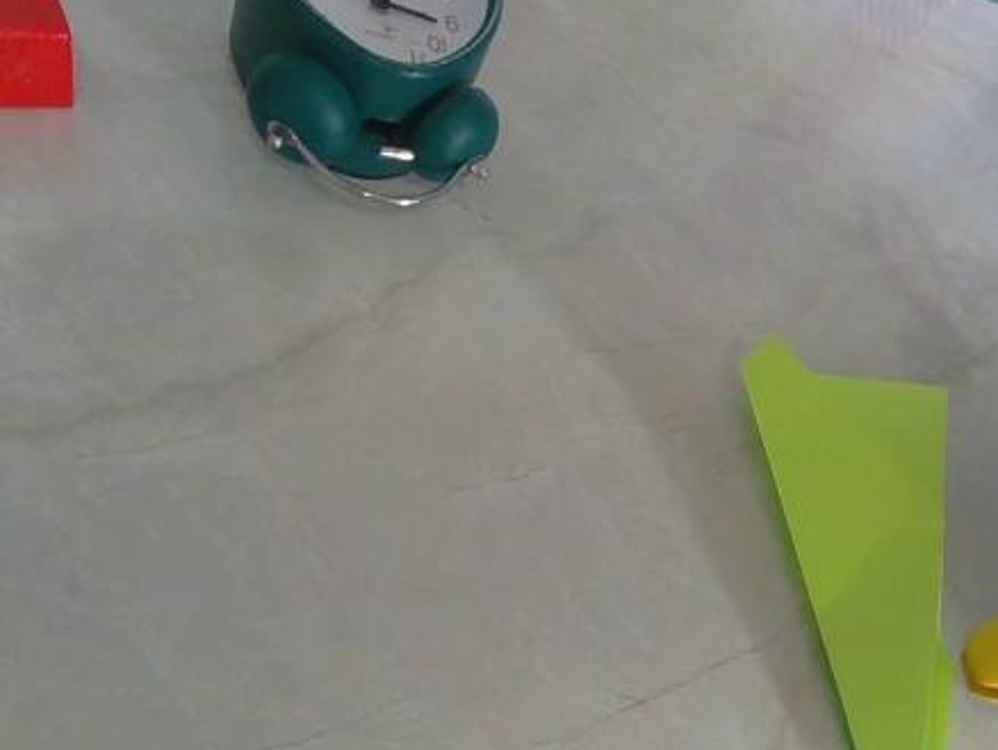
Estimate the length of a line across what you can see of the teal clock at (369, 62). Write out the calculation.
Real span ≈ 8.5 cm
Opposite edges: (235, 62), (481, 62)
Span in pixels = 481 - 235 = 246 px
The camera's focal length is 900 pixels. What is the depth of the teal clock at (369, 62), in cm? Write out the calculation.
Distance = focal length × real span / span in pixels = 900 × 8.5 / 246 = 31.1 cm
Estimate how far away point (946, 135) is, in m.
0.53
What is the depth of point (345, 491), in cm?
26.4
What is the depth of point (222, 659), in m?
0.23
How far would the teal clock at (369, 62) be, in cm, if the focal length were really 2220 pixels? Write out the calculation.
Distance = focal length × real span / span in pixels = 2220 × 8.5 / 246 = 76.7 cm
